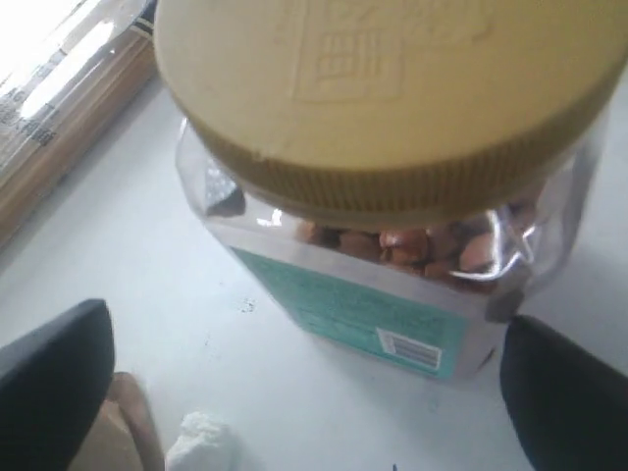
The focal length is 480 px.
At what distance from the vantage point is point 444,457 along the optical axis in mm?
190

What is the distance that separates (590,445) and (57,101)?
0.31 metres

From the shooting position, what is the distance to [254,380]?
21.9 centimetres

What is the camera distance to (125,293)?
0.25m

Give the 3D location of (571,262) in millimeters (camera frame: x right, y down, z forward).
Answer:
(114, 21, 215)

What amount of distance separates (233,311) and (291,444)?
66mm

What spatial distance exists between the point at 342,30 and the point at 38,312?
0.25 metres

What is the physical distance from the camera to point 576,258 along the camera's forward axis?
0.706 feet

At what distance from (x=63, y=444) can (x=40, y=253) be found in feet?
0.68

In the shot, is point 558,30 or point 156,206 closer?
point 558,30

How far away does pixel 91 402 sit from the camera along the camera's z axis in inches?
4.31

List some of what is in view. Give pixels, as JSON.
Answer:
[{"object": "nut jar", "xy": [392, 196]}]

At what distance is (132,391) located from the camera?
0.734ft

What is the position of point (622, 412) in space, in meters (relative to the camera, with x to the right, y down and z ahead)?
(0.050, 0.032, 0.079)

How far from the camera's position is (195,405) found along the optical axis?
0.717 feet

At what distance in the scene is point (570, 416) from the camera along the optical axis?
0.307ft

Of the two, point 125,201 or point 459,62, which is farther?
point 125,201

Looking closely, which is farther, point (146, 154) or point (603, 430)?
point (146, 154)
